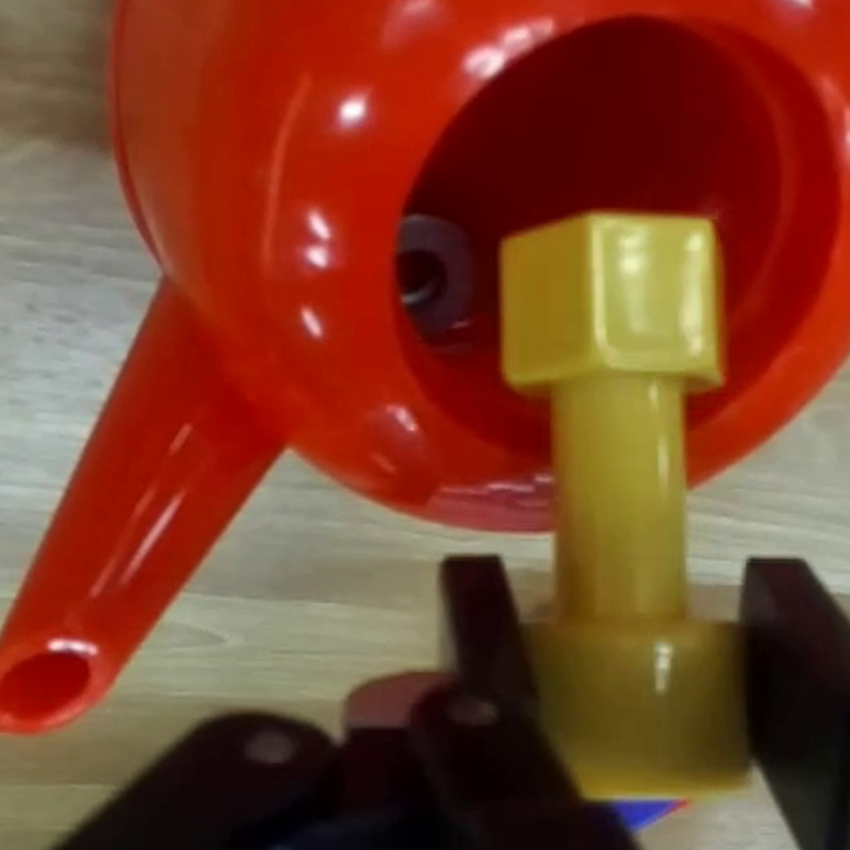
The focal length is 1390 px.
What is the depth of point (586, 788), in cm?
15.6
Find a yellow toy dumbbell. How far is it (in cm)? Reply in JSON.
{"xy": [622, 499], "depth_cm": 15.9}
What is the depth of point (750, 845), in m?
0.359
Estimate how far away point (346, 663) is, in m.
0.294
